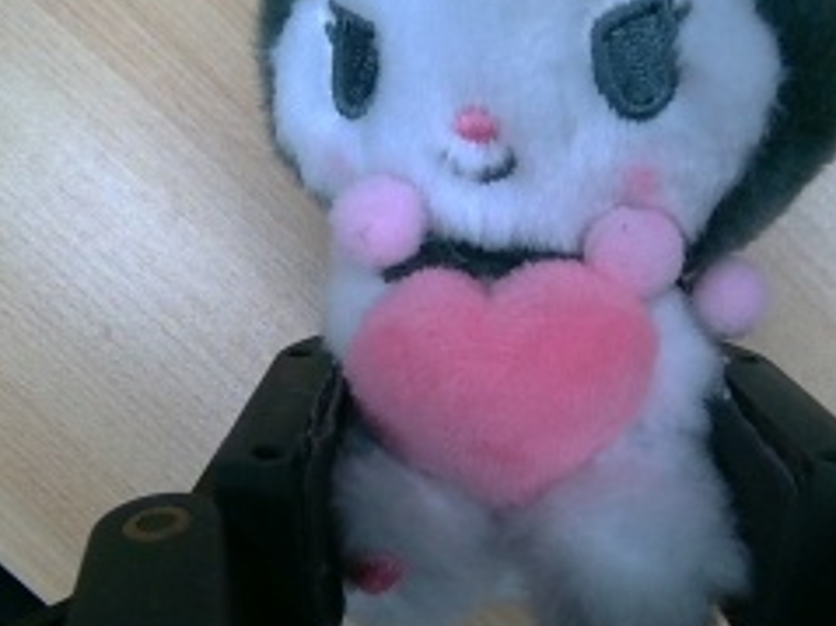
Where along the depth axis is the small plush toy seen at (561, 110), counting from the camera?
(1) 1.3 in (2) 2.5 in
2
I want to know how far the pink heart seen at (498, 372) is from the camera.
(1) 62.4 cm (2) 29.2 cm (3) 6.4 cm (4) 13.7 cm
3
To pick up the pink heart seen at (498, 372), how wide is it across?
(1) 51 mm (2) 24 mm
2
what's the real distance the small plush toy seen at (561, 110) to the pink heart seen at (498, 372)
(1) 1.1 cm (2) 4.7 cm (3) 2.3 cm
3
